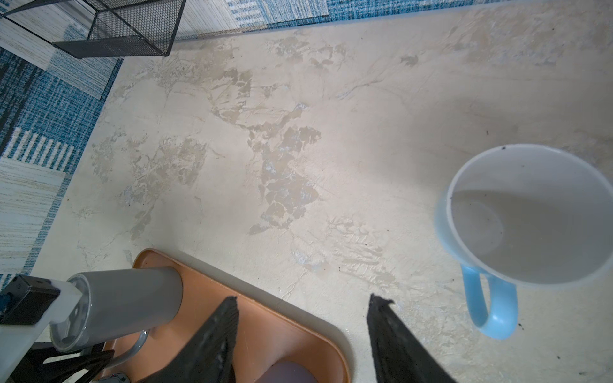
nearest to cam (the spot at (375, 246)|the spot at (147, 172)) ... spot at (375, 246)
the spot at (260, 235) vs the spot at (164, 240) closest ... spot at (260, 235)
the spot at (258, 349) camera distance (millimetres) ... 270
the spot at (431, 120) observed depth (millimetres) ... 263
